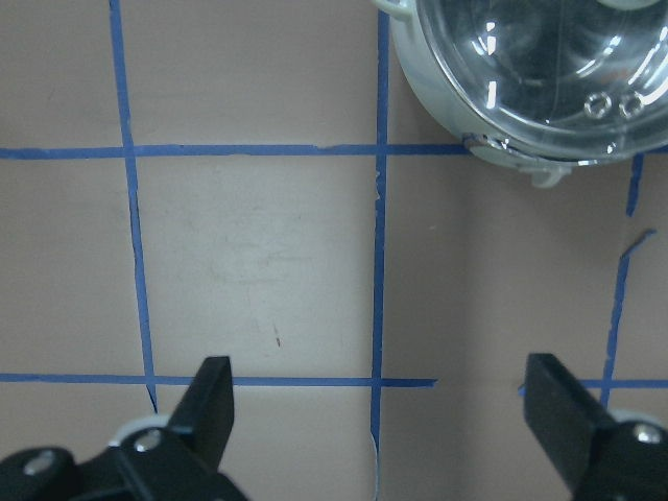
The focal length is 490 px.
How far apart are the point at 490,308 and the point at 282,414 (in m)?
0.245

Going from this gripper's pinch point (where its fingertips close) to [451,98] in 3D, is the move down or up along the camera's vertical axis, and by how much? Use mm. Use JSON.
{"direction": "up", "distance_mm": 139}

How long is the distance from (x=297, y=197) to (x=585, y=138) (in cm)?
25.1

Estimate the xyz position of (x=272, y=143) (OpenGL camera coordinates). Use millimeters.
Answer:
(-65, 98, -457)

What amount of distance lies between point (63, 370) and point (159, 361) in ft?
0.343

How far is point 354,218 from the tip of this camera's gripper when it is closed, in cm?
32.0

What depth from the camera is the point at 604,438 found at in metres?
0.104

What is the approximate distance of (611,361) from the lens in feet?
1.644

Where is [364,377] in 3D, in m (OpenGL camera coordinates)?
(0.023, -0.134, -0.510)

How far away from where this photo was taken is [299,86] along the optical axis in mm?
444

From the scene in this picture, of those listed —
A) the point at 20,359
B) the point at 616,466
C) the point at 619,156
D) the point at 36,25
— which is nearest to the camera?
the point at 616,466

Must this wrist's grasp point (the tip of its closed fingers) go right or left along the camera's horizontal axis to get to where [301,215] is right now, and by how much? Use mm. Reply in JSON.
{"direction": "left", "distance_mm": 52}

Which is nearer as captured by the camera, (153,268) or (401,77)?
(401,77)

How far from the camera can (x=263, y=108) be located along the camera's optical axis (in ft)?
1.474

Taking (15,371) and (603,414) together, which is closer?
(603,414)

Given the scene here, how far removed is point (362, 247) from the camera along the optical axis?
1.569ft

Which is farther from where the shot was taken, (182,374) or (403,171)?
(182,374)

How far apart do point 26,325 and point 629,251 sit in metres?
0.612

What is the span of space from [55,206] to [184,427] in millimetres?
447

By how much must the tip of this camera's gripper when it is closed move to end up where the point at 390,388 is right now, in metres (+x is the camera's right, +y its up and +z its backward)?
(0.039, -0.109, -0.354)

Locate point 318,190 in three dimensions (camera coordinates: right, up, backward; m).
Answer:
(-0.023, 0.056, -0.466)

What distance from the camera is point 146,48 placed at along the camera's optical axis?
43.9cm

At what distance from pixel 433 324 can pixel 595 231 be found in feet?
0.589

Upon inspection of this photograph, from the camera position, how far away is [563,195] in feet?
1.517

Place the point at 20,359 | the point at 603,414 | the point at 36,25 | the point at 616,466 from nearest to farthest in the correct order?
the point at 616,466
the point at 603,414
the point at 36,25
the point at 20,359

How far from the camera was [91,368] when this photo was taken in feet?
1.689

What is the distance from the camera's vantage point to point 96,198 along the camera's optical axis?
0.472 metres
